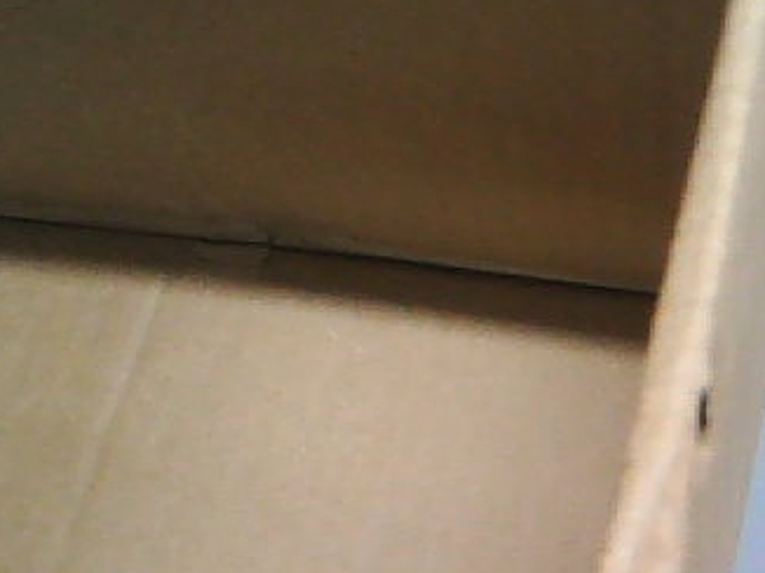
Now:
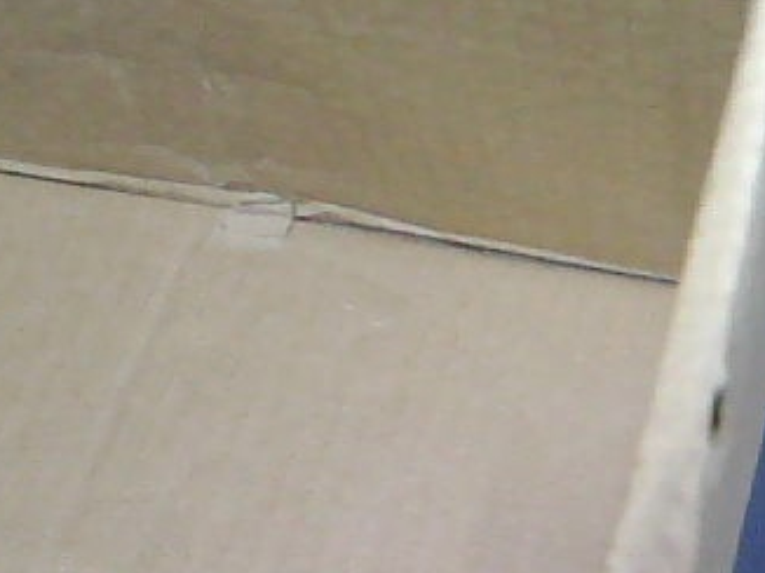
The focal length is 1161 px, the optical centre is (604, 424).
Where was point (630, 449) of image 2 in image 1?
[623, 460]
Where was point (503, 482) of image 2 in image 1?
[499, 501]
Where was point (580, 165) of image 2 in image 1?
[561, 180]
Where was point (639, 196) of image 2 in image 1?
[621, 207]
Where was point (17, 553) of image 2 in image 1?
out of view
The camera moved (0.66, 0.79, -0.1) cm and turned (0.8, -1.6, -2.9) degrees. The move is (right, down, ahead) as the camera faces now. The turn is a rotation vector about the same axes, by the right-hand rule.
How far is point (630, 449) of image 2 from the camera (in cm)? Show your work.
Match in image 1: (623, 460)
Lens distortion: small
With the camera's turn undone = (623, 460) rotated by (-0.8, 1.6, 2.9) degrees = (653, 478)
Parallax in y = 478 - 449 = 29 px
Pixels from centre = 478 - 424 = 54 px
Depth = (focal length · move down - pixels from centre · move ahead) / parallax = (1161 · 0.79 - 54 · (-0.1)) / 29 = (917.19 - (-5.4)) / 29 = 922.59 / 29 = 31.8 cm
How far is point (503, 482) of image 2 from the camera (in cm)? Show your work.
Match in image 1: (499, 501)
Lens distortion: small
With the camera's turn undone = (499, 501) rotated by (-0.8, 1.6, 2.9) degrees = (527, 513)
Parallax in y = 513 - 482 = 31 px
Pixels from centre = 513 - 424 = 89 px
Depth = (focal length · move down - pixels from centre · move ahead) / parallax = (1161 · 0.79 - 89 · (-0.1)) / 31 = (917.19 - (-8.9)) / 31 = 926.09 / 31 = 29.9 cm
